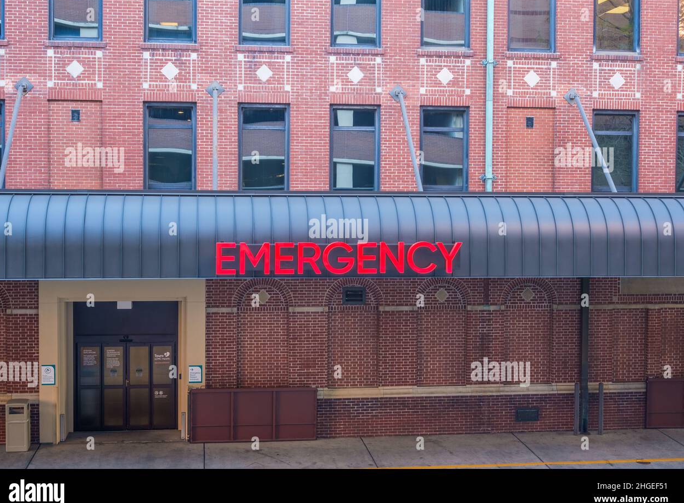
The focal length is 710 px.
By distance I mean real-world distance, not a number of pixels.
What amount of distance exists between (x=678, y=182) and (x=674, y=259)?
3912 millimetres

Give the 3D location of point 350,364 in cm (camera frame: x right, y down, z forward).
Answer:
(18, 247, 1551)

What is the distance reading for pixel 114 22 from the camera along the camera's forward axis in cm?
1513

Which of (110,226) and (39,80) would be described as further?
(39,80)

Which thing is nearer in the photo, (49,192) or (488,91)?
(49,192)

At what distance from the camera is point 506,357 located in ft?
52.1

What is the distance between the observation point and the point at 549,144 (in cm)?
1624

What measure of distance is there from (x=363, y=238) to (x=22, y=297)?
7356 millimetres

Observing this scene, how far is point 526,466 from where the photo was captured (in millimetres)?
13716

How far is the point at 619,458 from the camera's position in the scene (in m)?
14.1

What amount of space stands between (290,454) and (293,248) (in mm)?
4368

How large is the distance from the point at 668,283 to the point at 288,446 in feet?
30.5

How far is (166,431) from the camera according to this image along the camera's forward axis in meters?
15.6

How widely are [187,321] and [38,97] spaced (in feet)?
18.6

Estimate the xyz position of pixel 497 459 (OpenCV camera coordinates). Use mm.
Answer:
(3091, 4129, 14050)

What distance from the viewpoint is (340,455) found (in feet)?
46.7

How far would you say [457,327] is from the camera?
15.8 m

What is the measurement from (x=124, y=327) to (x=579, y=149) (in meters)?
11.0

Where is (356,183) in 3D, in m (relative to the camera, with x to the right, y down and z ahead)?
(0.32, -1.52, 15.95)

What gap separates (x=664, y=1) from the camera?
16.4m
